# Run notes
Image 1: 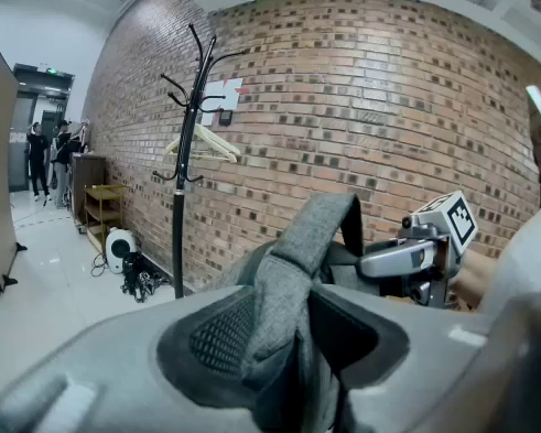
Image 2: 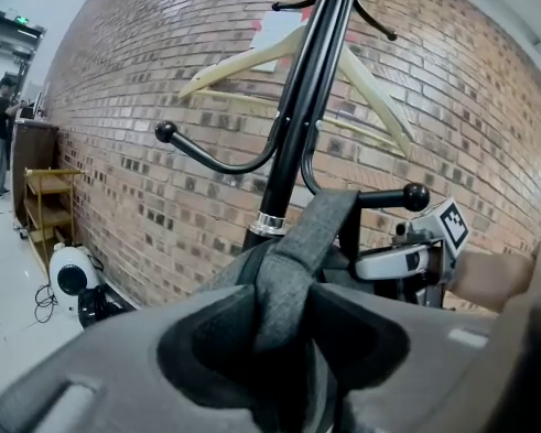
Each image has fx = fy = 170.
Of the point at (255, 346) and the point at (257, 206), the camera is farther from the point at (257, 206).
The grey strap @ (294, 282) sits ten centimetres from the camera.
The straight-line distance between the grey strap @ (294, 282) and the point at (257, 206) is forty-four centimetres.
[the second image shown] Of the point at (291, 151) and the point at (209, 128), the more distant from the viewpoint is the point at (209, 128).
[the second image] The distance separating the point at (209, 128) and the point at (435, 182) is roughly seventy-nine centimetres.
